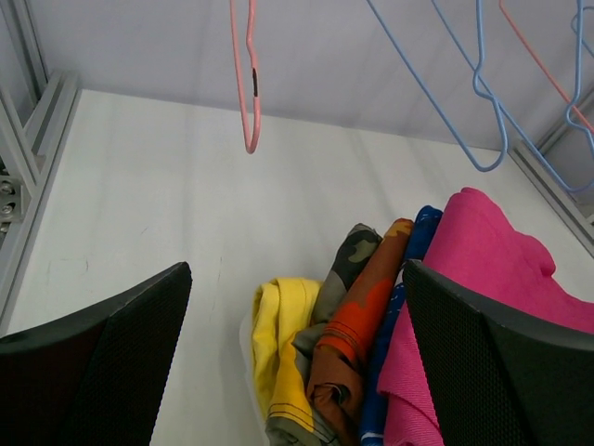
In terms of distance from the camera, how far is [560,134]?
95.3 centimetres

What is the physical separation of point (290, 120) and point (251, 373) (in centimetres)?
59.5

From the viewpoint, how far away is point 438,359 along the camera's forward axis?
0.114 meters

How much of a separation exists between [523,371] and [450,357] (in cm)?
3.5

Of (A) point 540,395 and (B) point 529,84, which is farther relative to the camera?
(B) point 529,84

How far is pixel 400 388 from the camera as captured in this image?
0.238 m

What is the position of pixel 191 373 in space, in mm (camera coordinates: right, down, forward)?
(-120, 163, 399)

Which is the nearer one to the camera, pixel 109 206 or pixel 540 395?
pixel 540 395

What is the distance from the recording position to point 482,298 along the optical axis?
0.103m

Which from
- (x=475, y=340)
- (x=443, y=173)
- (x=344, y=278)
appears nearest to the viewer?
(x=475, y=340)

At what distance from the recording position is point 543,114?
3.021 feet

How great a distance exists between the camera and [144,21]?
61.2 cm

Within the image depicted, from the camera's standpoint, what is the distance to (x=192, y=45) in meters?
0.654

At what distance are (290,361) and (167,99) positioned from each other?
0.621 metres

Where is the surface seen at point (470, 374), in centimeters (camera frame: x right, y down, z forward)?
(4.4, 3.8, 9.3)

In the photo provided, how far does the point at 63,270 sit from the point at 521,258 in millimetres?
518

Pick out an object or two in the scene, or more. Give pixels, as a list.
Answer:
- pink hanger [257, 110]

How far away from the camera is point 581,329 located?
36.6cm
